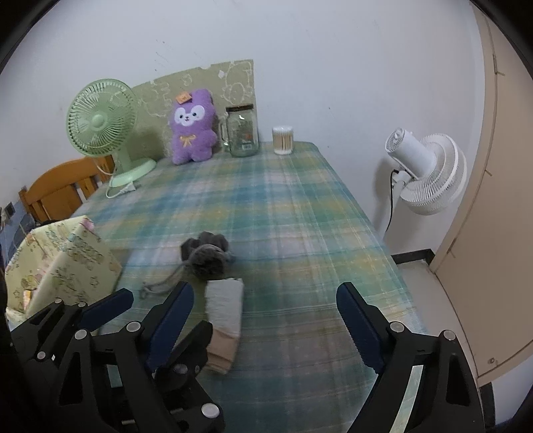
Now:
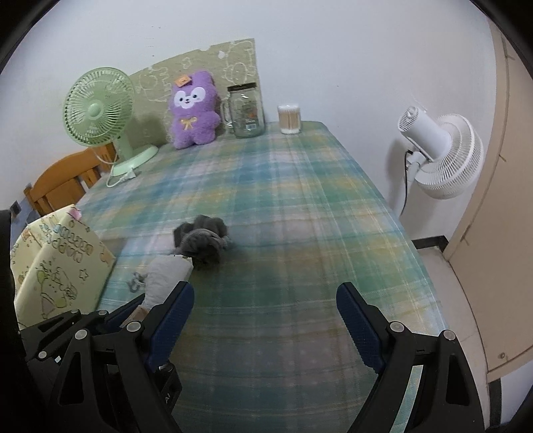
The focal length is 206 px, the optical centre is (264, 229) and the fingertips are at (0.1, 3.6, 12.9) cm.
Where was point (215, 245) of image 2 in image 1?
[220, 259]
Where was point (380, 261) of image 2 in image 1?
[362, 273]
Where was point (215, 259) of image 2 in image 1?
[220, 271]
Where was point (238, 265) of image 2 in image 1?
[239, 276]
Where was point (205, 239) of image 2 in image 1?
[211, 253]
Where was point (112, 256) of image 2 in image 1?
[119, 266]
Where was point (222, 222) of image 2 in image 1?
[224, 238]
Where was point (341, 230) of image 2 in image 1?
[328, 247]
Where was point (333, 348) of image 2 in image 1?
[323, 345]
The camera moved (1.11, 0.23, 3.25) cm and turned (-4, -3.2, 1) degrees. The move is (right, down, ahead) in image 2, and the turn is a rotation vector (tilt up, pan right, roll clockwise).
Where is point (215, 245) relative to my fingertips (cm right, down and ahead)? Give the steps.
Match in image 1: (220, 259)
Lens distortion: small
With the camera's turn undone = (220, 259) rotated by (4, 3.2, -1) degrees = (233, 245)
Parallax in x = 233 - 215 = 18 px
Pixels from centre = 233 - 264 = -31 px
Depth = (focal length * move right - pixels from centre * move ahead) / parallax = (206 * 1.11 - (-31) * 3.25) / 18 = (228.66 - (-100.75)) / 18 = 329.41 / 18 = 18.3 cm
Right of the camera ~ -4.5 cm
Down from the camera ~ 1.5 cm
From the fingertips = (right, down, depth) - fingertips = (-4.5, 1.5, 18.3) - (0.1, 3.6, 12.9) = (-4.6, -2.1, 5.4) cm
Between the fingers? no
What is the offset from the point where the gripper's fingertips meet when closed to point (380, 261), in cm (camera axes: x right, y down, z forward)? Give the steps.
Match in image 1: (362, 273)
Lens distortion: too large to triangulate
Depth ~ 17.7 cm
Right of the camera ~ 11.4 cm
Down from the camera ~ 3.2 cm
From the fingertips = (right, down, depth) - fingertips = (11.4, 3.2, 17.7) - (0.1, 3.6, 12.9) = (11.3, -0.4, 4.8) cm
Between the fingers? no
